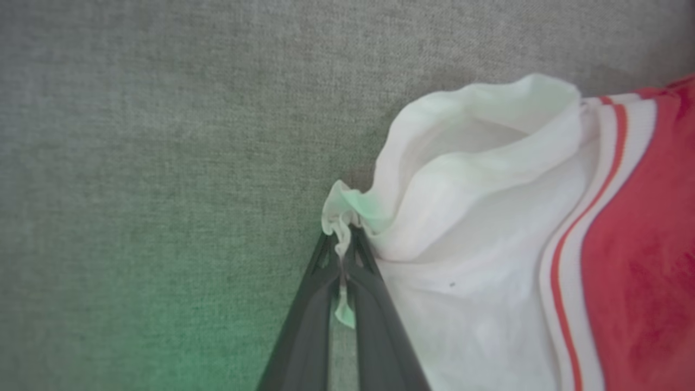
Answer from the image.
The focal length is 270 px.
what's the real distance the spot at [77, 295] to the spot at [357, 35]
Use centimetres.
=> 14.2 cm.
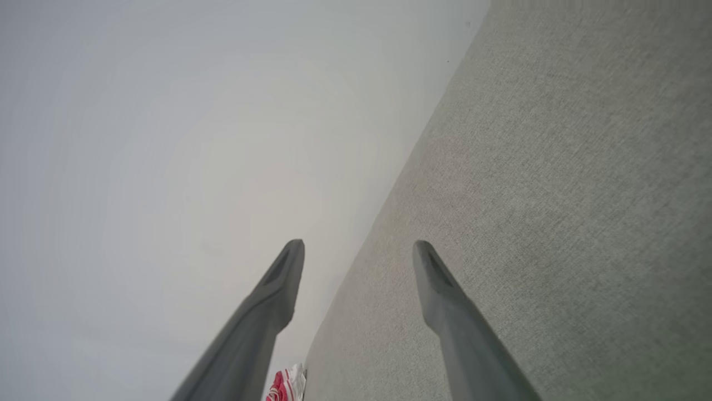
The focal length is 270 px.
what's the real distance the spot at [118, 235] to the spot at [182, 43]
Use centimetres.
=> 48.0 cm.
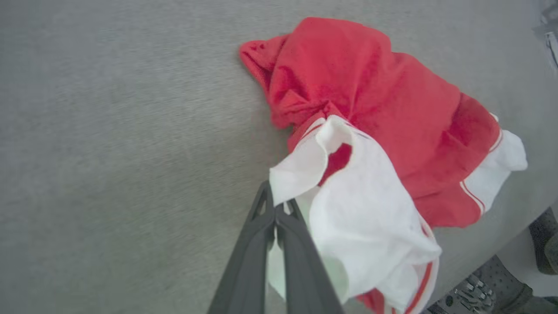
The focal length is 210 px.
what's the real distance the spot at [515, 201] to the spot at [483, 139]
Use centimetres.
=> 16.4 cm.
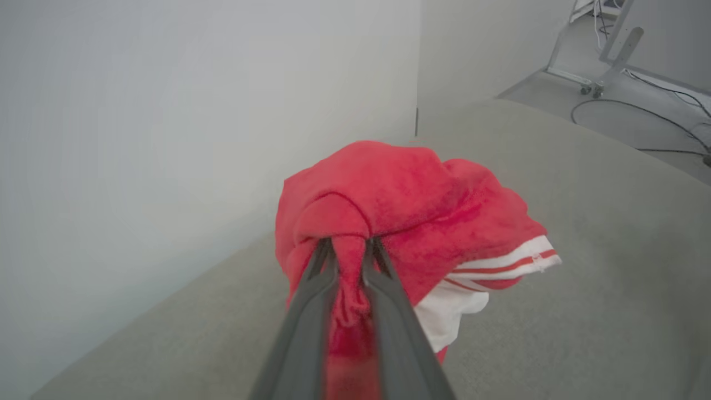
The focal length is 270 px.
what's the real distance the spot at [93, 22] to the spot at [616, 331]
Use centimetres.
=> 66.9 cm.
